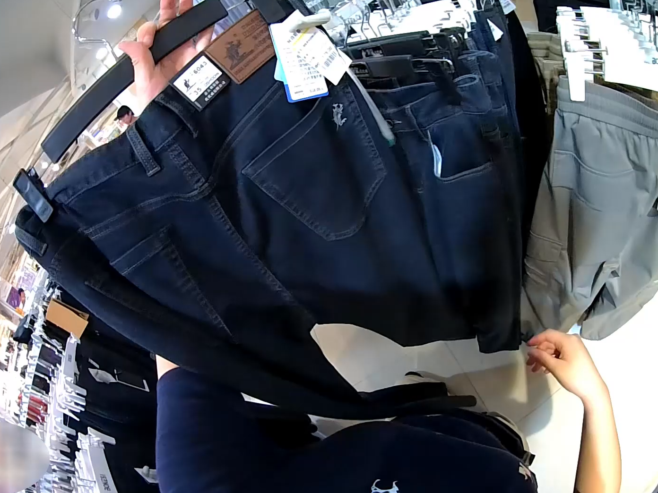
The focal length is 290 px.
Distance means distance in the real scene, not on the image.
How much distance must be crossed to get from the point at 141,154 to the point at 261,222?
0.15m

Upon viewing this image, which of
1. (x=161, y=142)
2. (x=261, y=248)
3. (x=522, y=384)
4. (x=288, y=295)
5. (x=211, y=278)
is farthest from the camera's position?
(x=522, y=384)

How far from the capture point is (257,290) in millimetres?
333

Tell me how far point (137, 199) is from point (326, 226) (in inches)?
8.79

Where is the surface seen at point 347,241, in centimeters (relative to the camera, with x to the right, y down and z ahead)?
(2.6, -0.7, 39.9)

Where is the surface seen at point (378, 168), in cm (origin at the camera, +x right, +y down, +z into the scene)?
(6.7, -10.5, 37.8)

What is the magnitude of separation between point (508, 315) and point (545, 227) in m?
0.33

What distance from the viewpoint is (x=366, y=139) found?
0.35m

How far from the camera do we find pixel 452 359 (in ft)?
3.86

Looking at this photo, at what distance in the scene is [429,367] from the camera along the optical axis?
1221mm

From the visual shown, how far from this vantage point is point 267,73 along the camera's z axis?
0.24 m

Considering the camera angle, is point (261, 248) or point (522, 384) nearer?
point (261, 248)

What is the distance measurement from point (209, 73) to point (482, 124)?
299 millimetres

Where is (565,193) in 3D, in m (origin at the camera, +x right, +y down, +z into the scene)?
(0.370, -0.080, 0.338)

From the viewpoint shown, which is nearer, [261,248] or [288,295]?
[261,248]

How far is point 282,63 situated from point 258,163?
0.11m

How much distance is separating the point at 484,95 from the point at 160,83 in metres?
0.33

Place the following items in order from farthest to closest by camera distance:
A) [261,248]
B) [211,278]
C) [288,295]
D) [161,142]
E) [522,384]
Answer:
[522,384] > [288,295] > [261,248] > [211,278] > [161,142]

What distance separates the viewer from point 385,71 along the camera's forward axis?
13.83 inches

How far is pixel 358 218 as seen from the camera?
39.5 cm

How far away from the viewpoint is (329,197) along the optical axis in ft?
1.14

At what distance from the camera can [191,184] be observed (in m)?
0.24
